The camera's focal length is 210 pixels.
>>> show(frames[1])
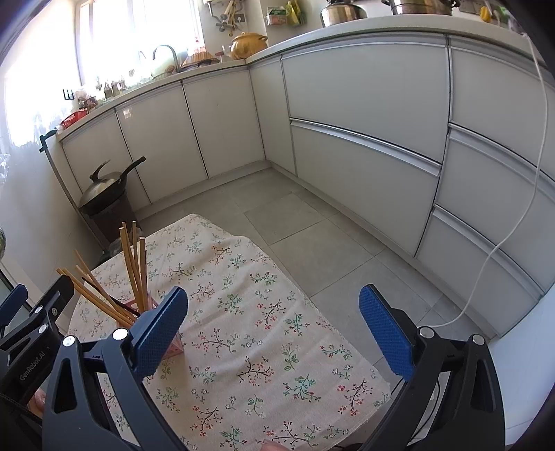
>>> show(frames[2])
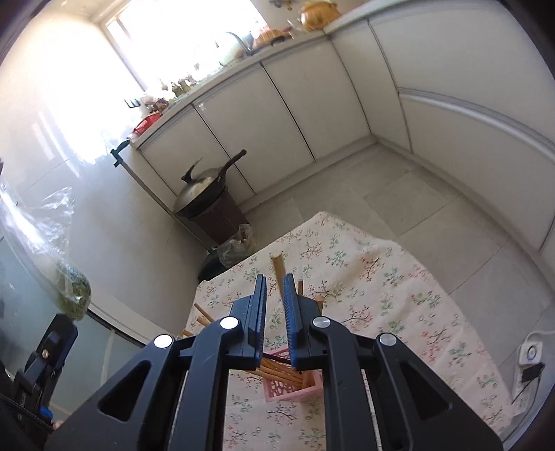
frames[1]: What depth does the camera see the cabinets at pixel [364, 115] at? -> 0.540 m
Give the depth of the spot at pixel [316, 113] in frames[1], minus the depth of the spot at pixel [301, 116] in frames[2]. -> -0.290 m
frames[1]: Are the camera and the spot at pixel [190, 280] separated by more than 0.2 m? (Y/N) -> Y
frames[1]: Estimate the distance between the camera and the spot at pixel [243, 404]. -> 0.234 m
